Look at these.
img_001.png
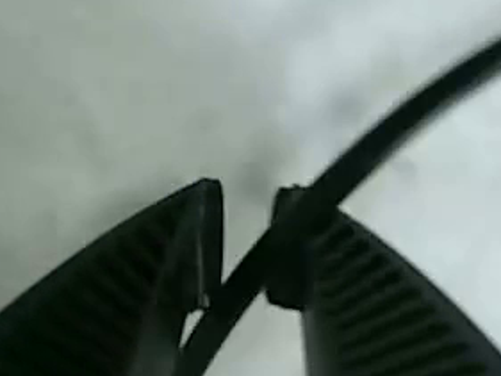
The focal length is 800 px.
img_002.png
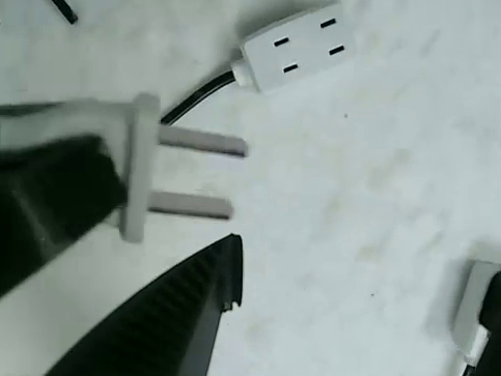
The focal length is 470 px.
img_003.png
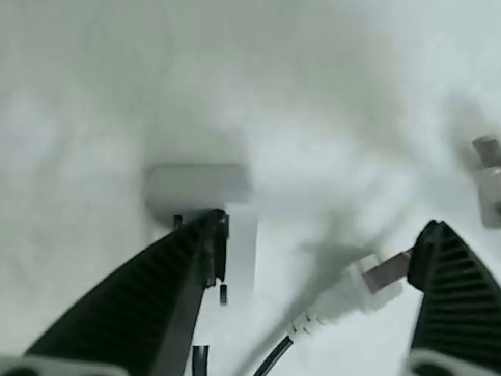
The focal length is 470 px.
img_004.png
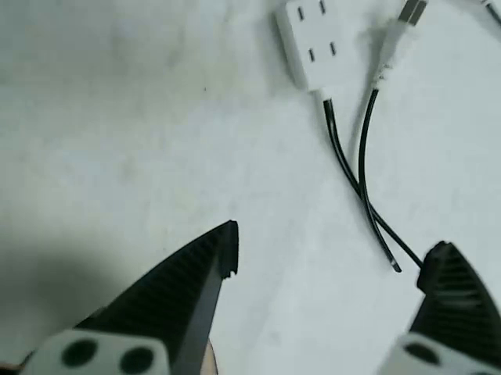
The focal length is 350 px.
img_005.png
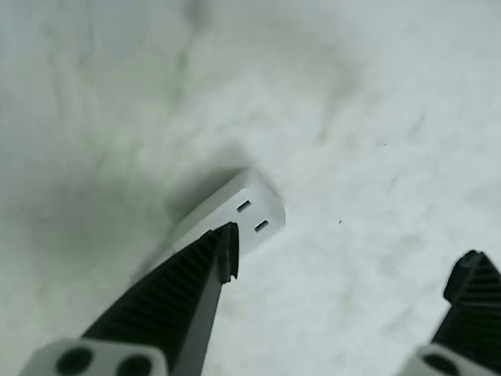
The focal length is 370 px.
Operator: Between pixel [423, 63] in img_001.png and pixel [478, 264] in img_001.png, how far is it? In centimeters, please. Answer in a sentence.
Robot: It comes to 4cm.
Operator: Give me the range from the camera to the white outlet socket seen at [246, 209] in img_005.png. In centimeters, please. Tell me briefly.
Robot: Estimated at 16cm.
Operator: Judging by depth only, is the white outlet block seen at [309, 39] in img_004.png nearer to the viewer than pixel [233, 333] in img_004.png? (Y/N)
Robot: Y
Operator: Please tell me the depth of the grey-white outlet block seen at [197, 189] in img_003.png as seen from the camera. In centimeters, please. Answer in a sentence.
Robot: It's roughly 12cm from the lens.
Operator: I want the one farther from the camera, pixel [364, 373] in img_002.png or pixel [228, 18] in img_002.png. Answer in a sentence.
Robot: Pixel [364, 373] in img_002.png sits farther back.
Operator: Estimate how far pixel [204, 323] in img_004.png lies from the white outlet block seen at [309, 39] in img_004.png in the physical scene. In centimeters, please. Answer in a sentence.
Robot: It's about 16cm.
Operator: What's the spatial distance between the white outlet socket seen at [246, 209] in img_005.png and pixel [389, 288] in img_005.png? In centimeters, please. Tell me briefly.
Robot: Around 9cm, point to point.
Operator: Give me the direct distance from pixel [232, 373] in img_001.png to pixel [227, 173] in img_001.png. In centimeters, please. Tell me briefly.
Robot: Roughly 4cm.
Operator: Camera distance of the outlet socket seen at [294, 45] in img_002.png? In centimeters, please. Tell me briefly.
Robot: About 22cm.
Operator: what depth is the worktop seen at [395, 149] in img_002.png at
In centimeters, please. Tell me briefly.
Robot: Depth: 24cm.
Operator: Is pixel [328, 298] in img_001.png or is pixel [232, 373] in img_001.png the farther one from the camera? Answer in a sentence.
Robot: Pixel [232, 373] in img_001.png is the farther one.
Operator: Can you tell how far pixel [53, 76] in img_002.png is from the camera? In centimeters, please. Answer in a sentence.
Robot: It's roughly 23cm from the lens.
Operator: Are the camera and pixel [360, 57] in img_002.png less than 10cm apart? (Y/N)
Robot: N
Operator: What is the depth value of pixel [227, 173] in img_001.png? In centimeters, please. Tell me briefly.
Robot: 13cm or so.
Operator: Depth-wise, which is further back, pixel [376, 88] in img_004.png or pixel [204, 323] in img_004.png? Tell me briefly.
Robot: Pixel [376, 88] in img_004.png, I'd say.
